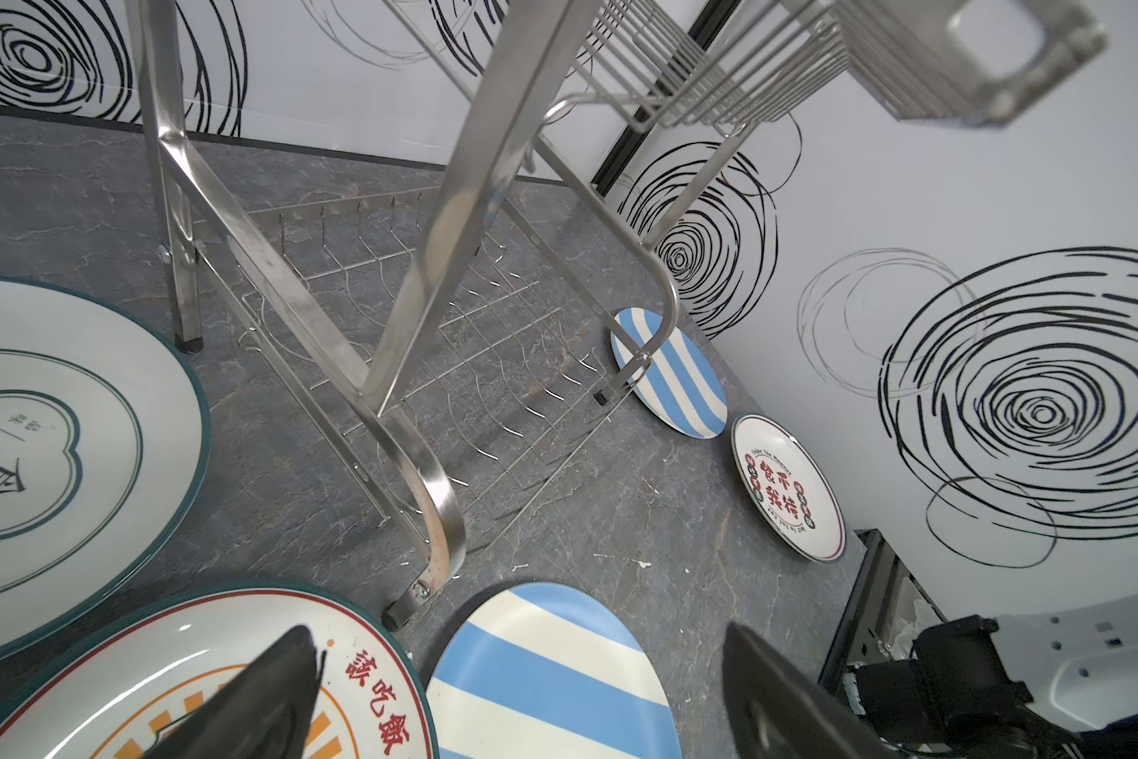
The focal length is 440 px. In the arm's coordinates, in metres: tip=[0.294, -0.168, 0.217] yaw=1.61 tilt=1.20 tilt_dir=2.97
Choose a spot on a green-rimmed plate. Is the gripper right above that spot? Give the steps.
Green-rimmed plate: at (25, 439)
Where the gripper would land: (339, 724)
Gap right in the image ~ -0.190 m
Gap up in the image ~ 0.113 m
Image right, in the arm's axes = (cos(yaw), sin(yaw)) = (cos(1.61), sin(1.61)) = (-0.039, 0.999)
Image up, in the arm's axes = (-sin(yaw), cos(yaw)) = (-0.999, -0.039)
Move = gap right * image right + gap up * image up = -0.190 * (-0.039, 0.999) + 0.113 * (-0.999, -0.039) = (-0.105, -0.194) m
Goal = tip + move = (0.294, -0.168) + (-0.105, -0.194) = (0.189, -0.362) m
Distance to move = sqrt((-0.105)**2 + (-0.194)**2) = 0.221 m
Lined up (within 0.02 m)? 0.221 >= 0.02, so no
